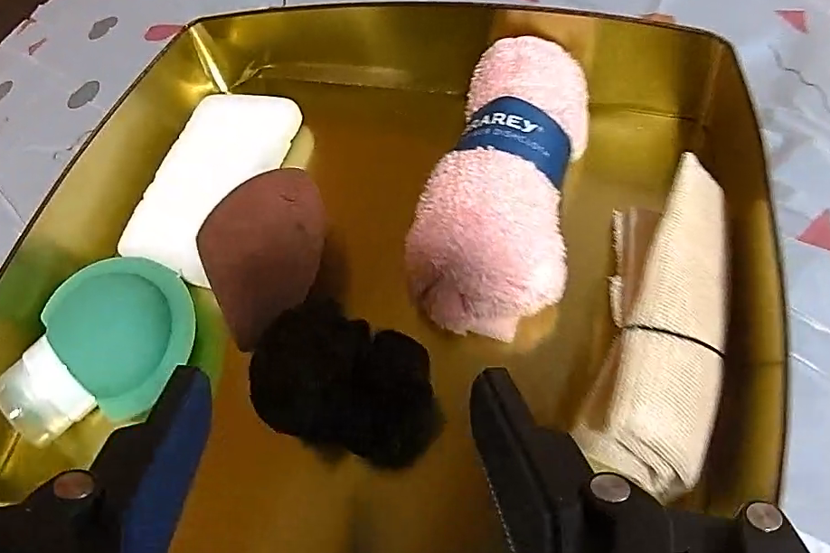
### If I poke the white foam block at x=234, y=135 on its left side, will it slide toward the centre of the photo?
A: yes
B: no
A

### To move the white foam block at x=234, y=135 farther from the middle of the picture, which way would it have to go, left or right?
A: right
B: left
B

